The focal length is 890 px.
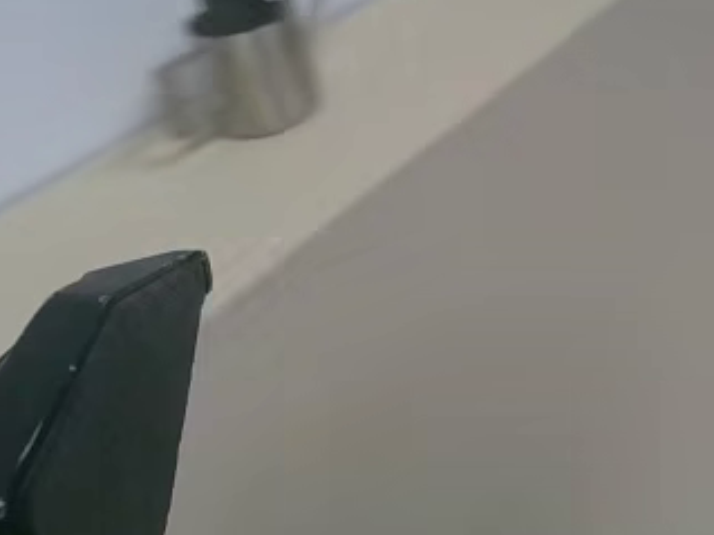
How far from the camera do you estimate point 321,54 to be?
2.344 feet

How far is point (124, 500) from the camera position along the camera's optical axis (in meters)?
0.08

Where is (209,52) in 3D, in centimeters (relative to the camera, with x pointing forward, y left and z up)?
(63.3, 10.3, 15.3)

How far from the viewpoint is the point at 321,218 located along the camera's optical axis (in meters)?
0.52

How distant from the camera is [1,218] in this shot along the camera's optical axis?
1.969 ft

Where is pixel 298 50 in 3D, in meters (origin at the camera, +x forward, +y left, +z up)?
(0.647, 0.041, 0.159)

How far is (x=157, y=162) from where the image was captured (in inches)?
24.49

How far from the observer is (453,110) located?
1.930 ft

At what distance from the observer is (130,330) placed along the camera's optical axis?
0.267 ft

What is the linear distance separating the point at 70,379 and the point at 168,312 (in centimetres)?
2.3

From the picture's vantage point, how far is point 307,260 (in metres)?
0.48

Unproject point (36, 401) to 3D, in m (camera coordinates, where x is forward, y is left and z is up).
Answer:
(0.069, 0.024, -0.010)

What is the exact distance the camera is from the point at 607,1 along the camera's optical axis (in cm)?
69.2
